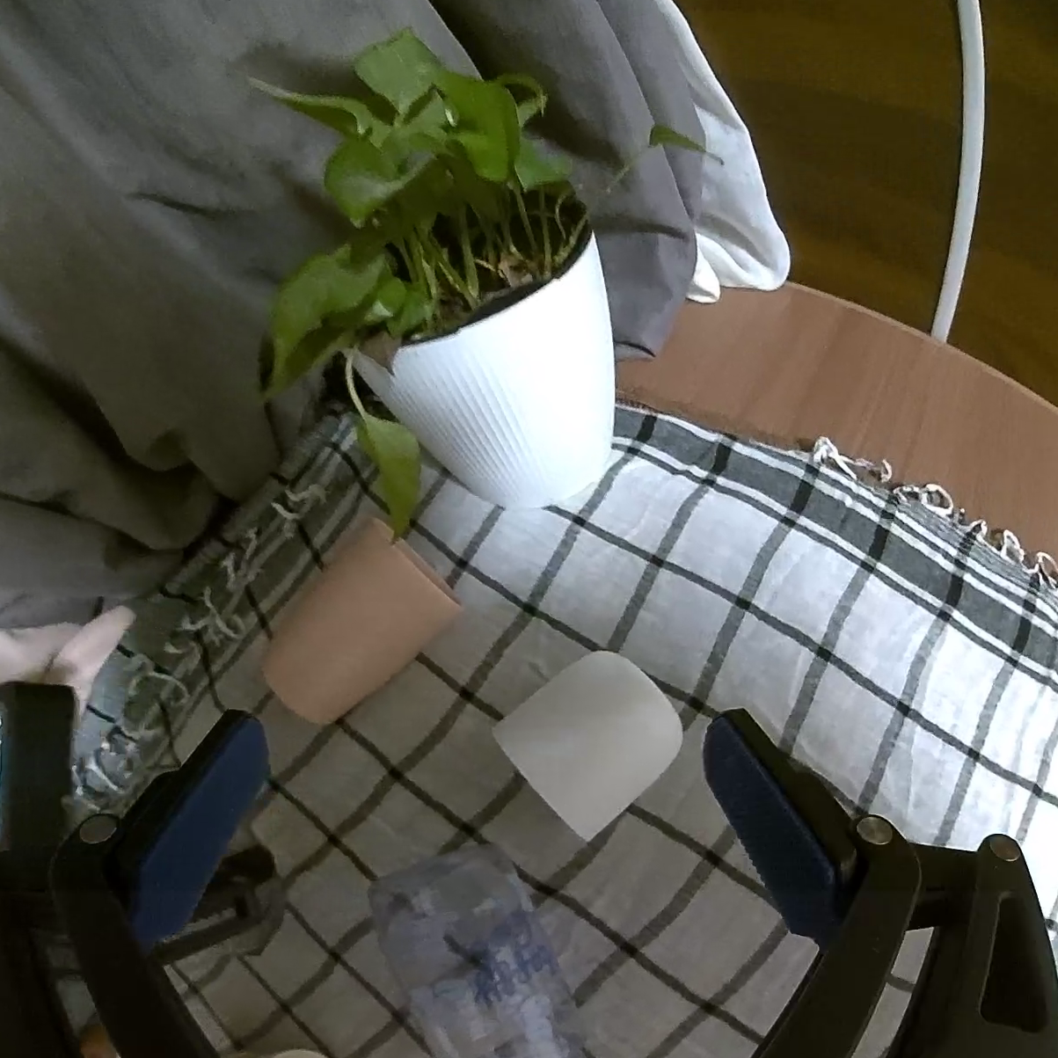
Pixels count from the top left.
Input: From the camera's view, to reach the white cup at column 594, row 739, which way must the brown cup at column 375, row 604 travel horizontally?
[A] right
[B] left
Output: [A] right
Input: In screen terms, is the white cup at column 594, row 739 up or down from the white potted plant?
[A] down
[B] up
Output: [A] down
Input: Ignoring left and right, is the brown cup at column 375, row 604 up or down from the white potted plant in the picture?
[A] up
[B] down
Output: [B] down
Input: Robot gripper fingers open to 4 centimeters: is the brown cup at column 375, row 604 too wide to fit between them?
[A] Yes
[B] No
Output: [A] Yes
